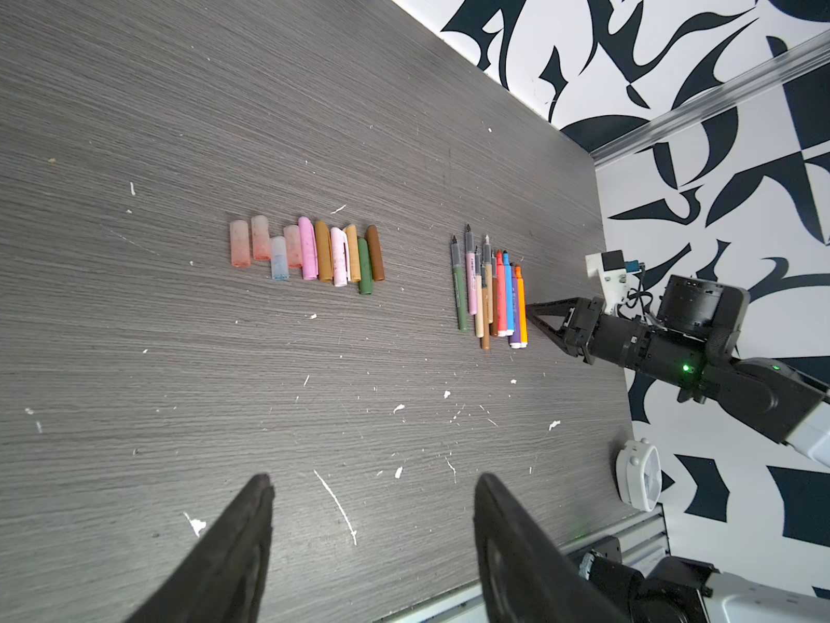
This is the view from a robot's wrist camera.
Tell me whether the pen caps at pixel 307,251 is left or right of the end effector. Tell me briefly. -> In this image, the pen caps at pixel 307,251 sits on the gripper's left.
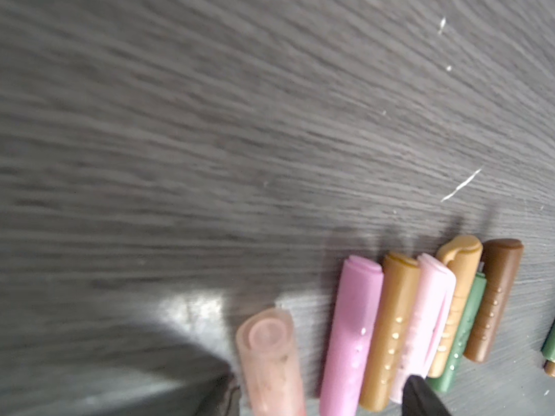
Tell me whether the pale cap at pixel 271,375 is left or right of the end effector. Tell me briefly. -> In this image, the pale cap at pixel 271,375 sits on the gripper's left.
